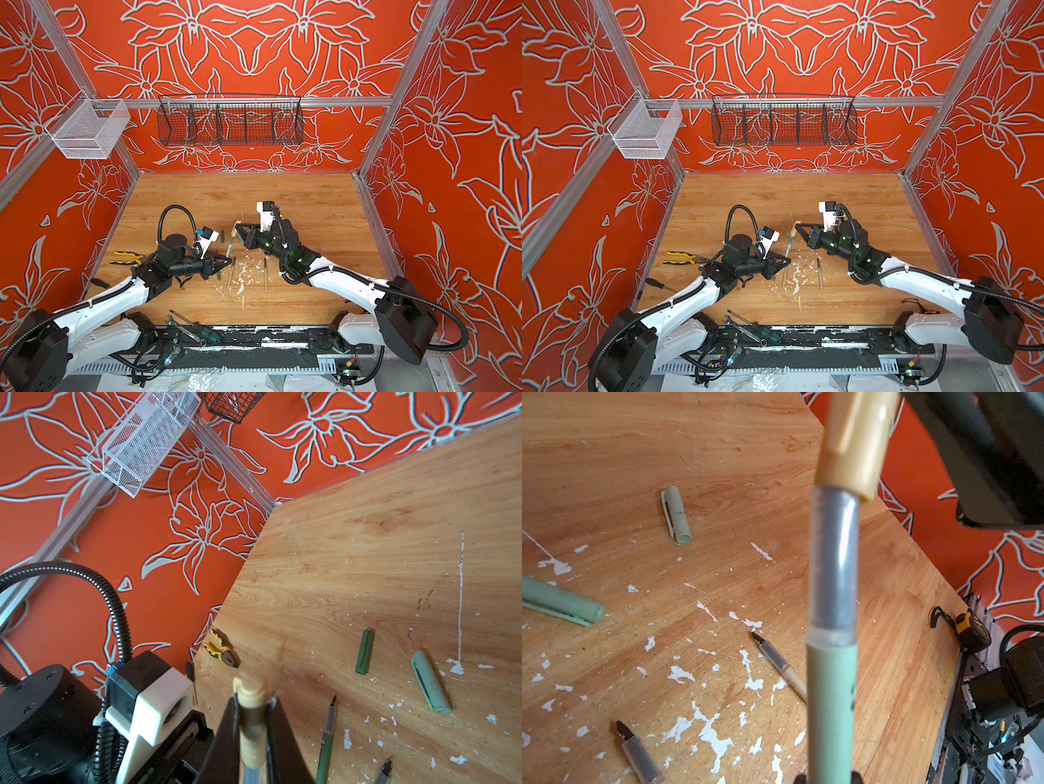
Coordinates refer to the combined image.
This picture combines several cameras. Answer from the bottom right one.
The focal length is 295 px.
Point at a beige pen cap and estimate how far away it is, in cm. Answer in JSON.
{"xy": [854, 427], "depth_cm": 5.1}
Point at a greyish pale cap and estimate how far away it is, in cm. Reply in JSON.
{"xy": [676, 513], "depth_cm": 27.2}
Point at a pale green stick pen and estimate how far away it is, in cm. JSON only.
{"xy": [831, 728], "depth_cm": 6.1}
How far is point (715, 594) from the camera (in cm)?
27.0
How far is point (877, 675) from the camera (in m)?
0.352
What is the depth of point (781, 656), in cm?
27.2
